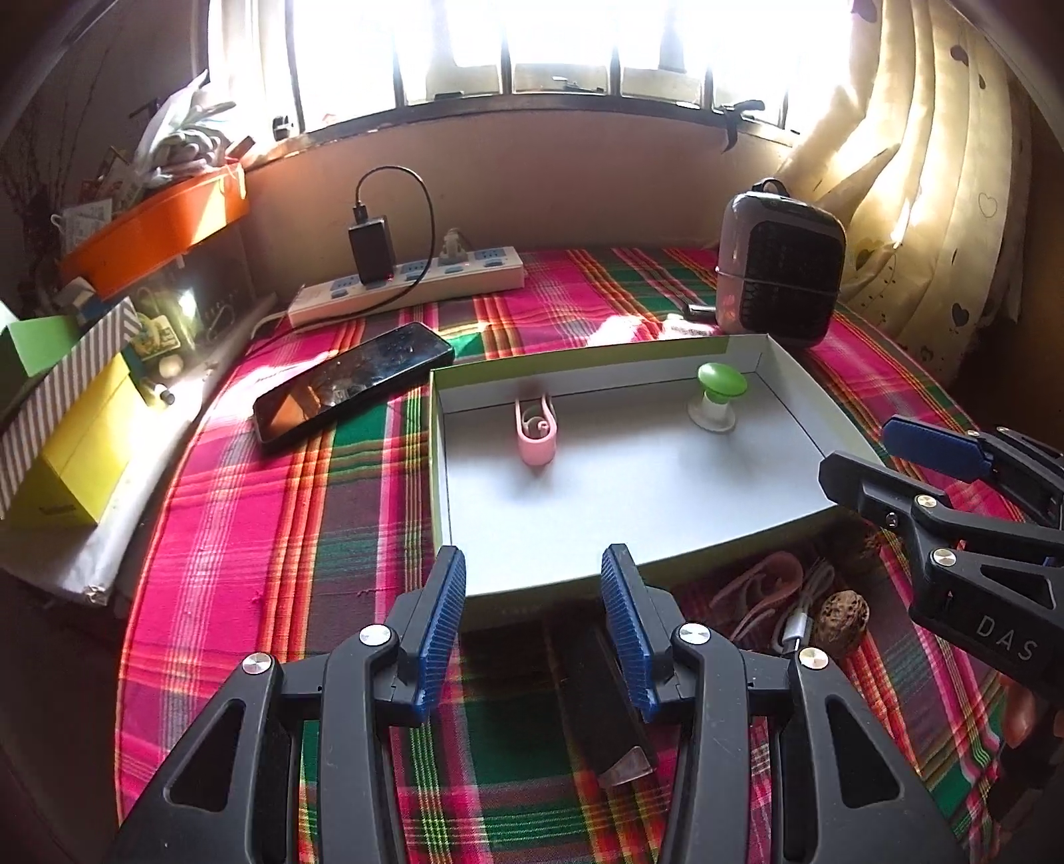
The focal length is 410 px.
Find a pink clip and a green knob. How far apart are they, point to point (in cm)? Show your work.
Pink clip: at (537, 427), depth ≈ 23.0 cm
Green knob: at (722, 382), depth ≈ 22.1 cm
Difference in the image plane ≈ 11.3 cm
Depth difference = 23.0 − 22.1 = 0.9 cm
Total distance = √(difference in the image plane² + depth difference²) = √(11.3² + 0.9²) = 11.3 cm
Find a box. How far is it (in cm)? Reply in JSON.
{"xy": [692, 499], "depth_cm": 20.3}
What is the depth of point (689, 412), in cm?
24.7
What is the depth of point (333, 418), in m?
0.258
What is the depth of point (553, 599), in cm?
14.7
